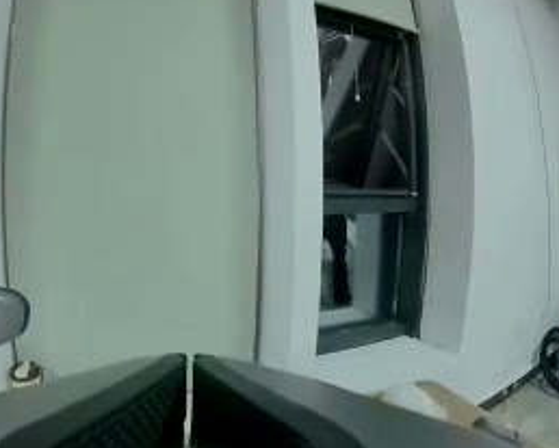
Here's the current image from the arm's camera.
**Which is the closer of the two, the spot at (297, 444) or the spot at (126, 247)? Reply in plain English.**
Closer: the spot at (297, 444)

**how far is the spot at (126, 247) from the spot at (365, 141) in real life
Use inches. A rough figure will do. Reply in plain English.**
I'd say 46 inches.

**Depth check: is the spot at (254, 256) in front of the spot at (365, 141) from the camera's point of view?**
yes

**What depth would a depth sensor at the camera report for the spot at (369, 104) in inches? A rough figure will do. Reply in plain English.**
It's about 61 inches away.

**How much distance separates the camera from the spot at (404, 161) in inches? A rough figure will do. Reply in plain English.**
Looks like 62 inches.

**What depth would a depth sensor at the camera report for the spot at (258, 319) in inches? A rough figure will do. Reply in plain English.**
Approximately 44 inches.

